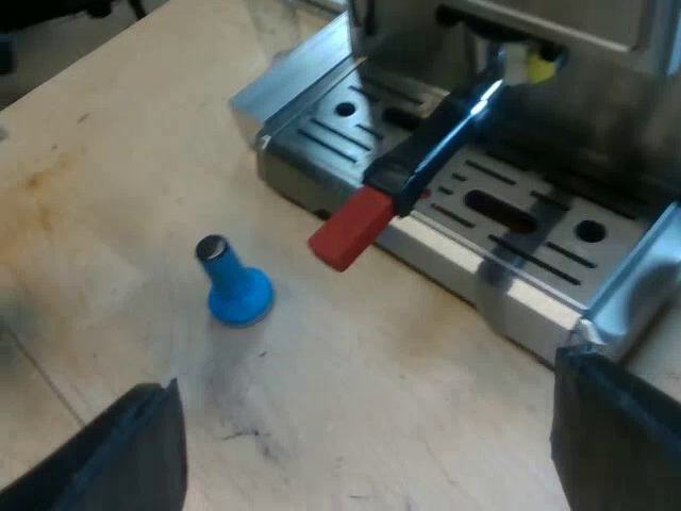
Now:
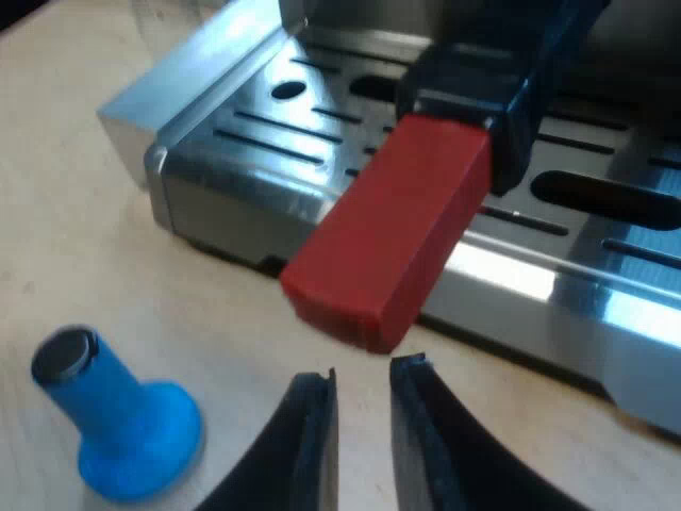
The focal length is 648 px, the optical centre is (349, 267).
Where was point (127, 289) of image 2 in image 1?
[237, 212]
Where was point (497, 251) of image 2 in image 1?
[435, 230]
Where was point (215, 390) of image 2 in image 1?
[281, 278]
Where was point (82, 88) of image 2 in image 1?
[215, 63]
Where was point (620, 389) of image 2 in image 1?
[481, 308]
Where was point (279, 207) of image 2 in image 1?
[328, 184]
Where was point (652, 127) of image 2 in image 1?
[540, 171]
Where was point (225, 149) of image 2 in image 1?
[302, 143]
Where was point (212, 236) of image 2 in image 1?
[290, 191]
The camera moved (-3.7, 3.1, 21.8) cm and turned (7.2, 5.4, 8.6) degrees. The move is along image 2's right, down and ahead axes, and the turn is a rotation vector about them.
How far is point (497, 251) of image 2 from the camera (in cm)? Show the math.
In image 1: (435, 230)
Lens distortion: small
Without the rotation = (435, 230) rotated by (-7.2, -5.4, -8.6) degrees = (373, 303)
Shift in x = 373 - 497 = -124 px
Pixels from centre = 373 - 349 = 24 px
Depth = (focal length * move right - pixels from centre * move ahead) / shift = (648 * (-3.7) - 24 * 21.8) / (-124) = (-2397.6 - 523.2) / (-124) = -2920.8 / (-124) = 23.6 cm
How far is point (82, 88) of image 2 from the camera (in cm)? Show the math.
In image 1: (215, 63)
Lens distortion: small
Without the rotation = (215, 63) rotated by (-7.2, -5.4, -8.6) degrees = (132, 172)
Shift in y = 172 - 88 = 84 px
Pixels from centre = 172 - 267 = -95 px
Depth = (focal length * move down - pixels from centre * move ahead) / shift = (648 * 3.1 - (-95) * 21.8) / 84 = (2008.8 - (-2071)) / 84 = 4079.8 / 84 = 48.6 cm
